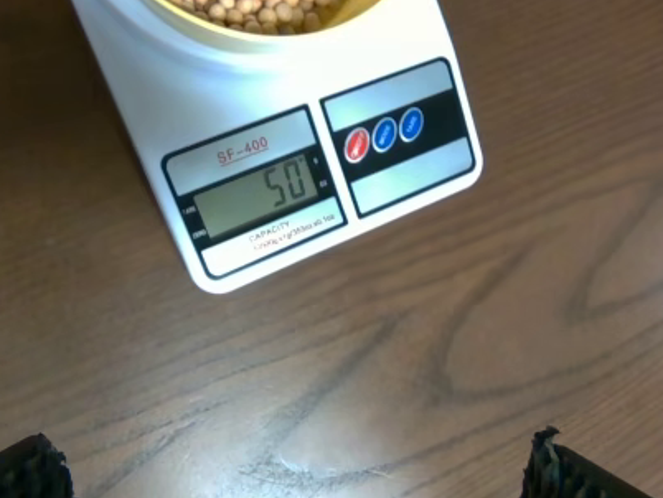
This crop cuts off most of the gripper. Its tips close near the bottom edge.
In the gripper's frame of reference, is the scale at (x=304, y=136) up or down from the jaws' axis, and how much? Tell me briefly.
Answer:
Just 2.8 cm up.
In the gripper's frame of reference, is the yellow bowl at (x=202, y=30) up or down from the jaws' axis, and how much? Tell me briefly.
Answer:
Just 7.0 cm up.
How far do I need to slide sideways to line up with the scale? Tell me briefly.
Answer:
0.2 cm right, approximately.
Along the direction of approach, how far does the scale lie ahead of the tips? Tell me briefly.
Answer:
Approx. 16.5 cm.
